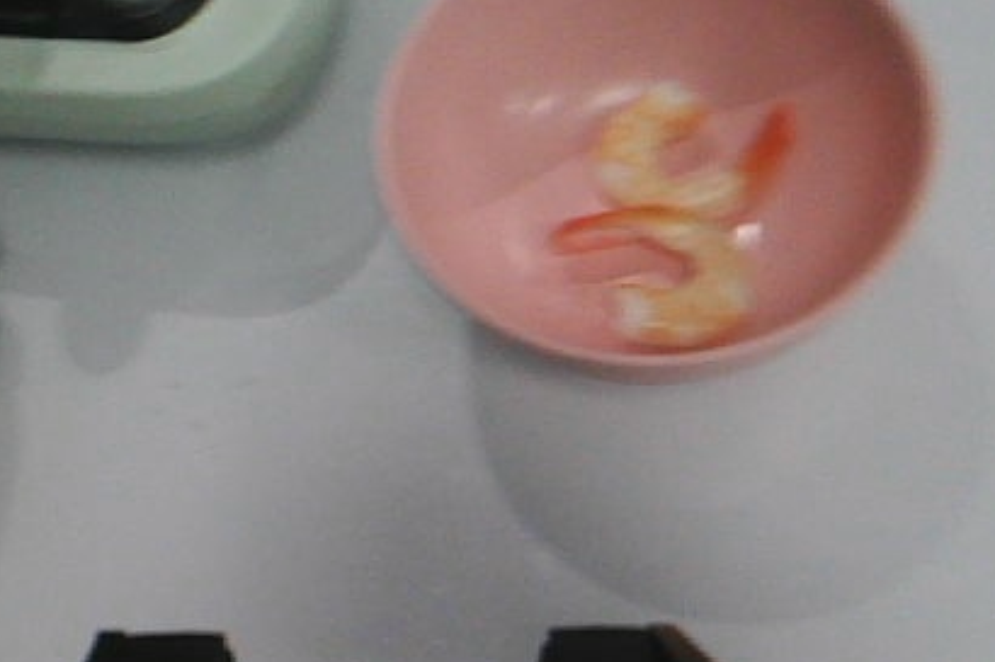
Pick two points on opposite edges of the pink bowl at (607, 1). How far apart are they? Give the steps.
Actual span ≈ 13.1 cm
Edge pixels: (397, 61), (912, 210)
Span in the image = √((912 − 397)² + (210 − 61)²) = 536 px
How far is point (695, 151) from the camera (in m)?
0.339
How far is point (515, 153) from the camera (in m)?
0.342
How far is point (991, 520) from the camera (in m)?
0.297
